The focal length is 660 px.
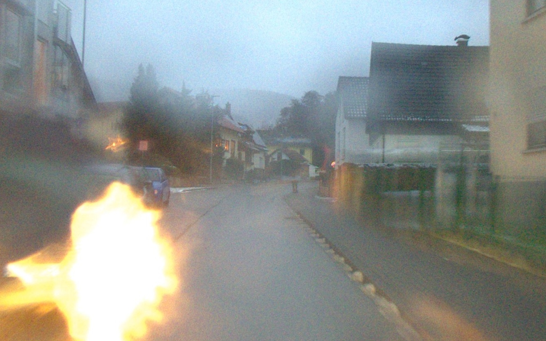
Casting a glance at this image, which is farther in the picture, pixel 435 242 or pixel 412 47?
pixel 412 47

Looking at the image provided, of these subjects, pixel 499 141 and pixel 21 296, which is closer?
pixel 21 296

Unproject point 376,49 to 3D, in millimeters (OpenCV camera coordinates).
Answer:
(6524, -7255, 41715)

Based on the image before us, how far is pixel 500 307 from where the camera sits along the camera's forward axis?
6.68 metres

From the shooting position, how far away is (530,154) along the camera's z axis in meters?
14.6

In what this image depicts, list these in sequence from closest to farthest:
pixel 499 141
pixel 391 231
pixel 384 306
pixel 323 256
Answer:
pixel 384 306 < pixel 323 256 < pixel 391 231 < pixel 499 141

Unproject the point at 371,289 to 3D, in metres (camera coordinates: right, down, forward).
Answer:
(1.21, 1.39, 8.14)

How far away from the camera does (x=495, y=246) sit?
10468 millimetres

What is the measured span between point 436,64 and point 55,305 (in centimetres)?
3720

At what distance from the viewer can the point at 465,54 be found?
136 feet

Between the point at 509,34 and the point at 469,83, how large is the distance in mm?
24922

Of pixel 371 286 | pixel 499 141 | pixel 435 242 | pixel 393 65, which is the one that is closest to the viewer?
pixel 371 286

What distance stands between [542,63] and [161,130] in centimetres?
4112

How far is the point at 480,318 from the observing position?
20.7ft

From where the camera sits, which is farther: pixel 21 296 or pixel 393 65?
pixel 393 65

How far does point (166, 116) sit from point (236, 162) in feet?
77.9

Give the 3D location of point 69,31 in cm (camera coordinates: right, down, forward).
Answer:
(-741, -482, 2431)

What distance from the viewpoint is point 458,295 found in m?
7.29

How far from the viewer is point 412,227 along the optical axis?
15.5m

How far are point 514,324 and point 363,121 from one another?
42.8m

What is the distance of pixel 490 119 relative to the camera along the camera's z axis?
53.6 ft

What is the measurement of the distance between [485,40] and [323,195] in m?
19.2

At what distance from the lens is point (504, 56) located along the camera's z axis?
52.1ft
